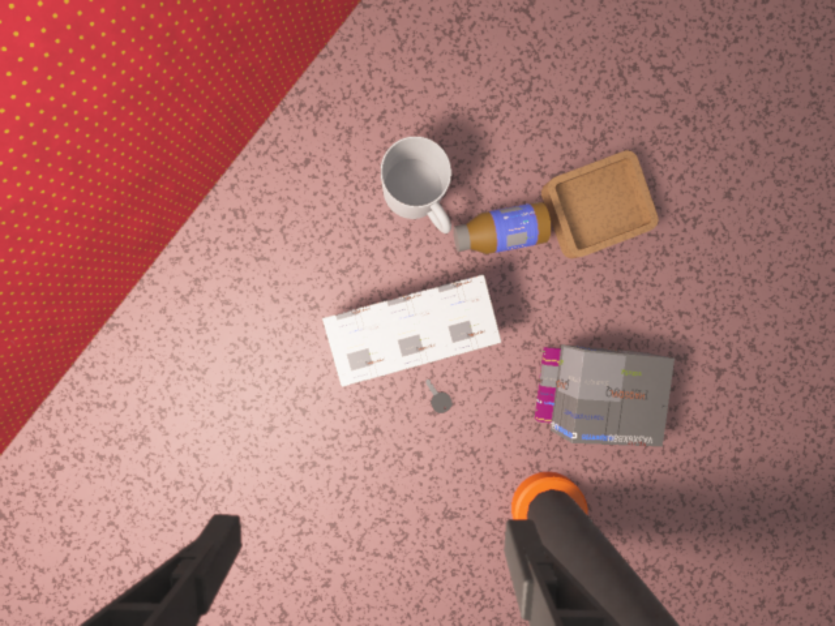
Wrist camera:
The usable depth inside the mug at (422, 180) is 68 millimeters.
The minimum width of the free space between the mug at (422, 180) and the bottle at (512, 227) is 6 millimeters.
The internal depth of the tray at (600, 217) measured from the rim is 16 millimeters.
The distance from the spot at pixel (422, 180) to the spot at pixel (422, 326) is 180 millimeters.
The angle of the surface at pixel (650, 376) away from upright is 79°.
